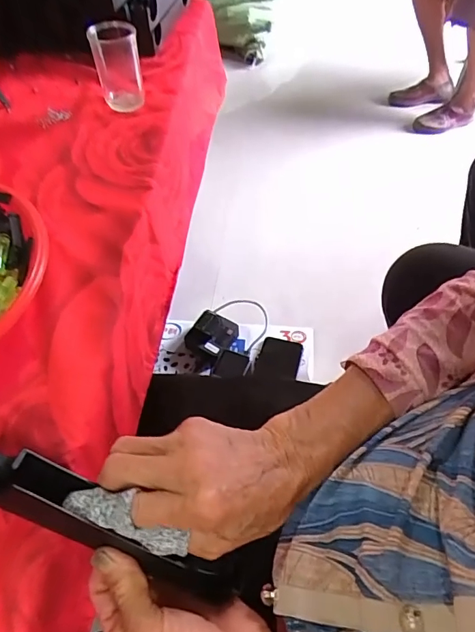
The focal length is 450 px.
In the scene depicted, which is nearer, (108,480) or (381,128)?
(108,480)

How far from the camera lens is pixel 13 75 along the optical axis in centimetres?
59.8

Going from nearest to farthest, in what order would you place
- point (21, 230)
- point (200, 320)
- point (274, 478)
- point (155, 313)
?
point (274, 478) < point (21, 230) < point (155, 313) < point (200, 320)

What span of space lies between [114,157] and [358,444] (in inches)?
15.07

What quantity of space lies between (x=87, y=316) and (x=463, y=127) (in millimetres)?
1629

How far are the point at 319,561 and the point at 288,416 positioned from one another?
93 millimetres

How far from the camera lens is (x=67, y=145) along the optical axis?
515 millimetres

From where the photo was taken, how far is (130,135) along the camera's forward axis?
51.5cm

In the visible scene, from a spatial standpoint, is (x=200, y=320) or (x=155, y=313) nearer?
(x=155, y=313)

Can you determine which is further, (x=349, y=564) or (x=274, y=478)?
(x=274, y=478)

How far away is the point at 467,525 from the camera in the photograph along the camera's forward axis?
0.706 ft

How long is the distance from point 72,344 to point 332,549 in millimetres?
236

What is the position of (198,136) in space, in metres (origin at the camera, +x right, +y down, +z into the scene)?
(-0.057, -0.266, 0.677)

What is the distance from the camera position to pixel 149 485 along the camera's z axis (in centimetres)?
26.4

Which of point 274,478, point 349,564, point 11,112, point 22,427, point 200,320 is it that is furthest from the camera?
point 200,320

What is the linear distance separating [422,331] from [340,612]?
0.640 ft

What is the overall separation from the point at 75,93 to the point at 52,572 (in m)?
0.533

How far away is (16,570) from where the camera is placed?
0.260 m

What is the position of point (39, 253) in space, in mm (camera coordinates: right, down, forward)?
(-168, -53, 388)

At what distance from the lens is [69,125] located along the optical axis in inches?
21.14

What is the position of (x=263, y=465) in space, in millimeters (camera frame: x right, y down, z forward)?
(16, 94, 284)

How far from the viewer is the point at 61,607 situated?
0.942ft

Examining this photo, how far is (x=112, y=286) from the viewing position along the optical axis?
388 millimetres
